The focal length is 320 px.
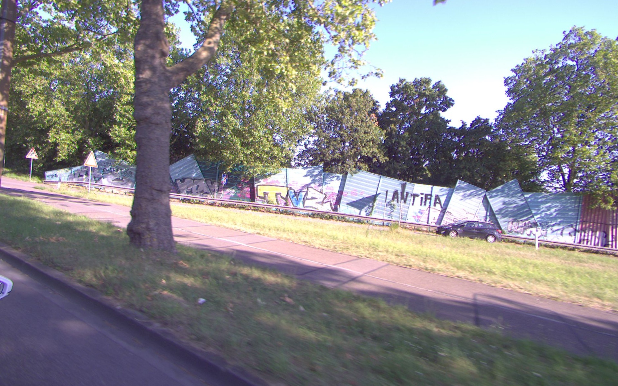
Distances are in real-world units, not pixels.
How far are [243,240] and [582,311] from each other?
27.3 ft

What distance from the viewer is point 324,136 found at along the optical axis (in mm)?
29484

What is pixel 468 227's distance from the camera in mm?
22859

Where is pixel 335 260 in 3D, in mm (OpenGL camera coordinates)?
(676, -1502, -8505)

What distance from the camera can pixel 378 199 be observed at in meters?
28.8

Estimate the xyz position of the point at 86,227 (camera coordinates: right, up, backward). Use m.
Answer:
(-5.96, -0.65, -8.45)

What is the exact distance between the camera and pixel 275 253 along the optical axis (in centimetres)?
843

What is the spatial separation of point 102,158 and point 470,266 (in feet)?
110

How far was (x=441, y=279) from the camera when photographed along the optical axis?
25.0 ft

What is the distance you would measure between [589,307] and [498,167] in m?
28.1

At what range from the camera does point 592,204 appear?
90.1ft

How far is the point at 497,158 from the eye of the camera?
28.9 meters

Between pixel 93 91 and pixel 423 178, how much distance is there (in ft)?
114

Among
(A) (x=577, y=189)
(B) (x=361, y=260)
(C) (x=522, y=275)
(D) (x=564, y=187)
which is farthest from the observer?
(A) (x=577, y=189)

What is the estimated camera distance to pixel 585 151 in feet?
81.2

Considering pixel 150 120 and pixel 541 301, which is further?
pixel 541 301

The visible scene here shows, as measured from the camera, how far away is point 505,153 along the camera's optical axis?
28.6 meters

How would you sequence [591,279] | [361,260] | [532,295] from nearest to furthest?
[532,295]
[361,260]
[591,279]

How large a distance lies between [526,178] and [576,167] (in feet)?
16.2

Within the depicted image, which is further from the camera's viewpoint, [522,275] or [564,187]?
[564,187]

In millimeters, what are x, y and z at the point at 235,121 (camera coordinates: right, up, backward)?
(-6888, 7069, -29188)

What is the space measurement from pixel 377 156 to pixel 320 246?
20.9m

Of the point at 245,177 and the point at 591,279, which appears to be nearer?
the point at 591,279
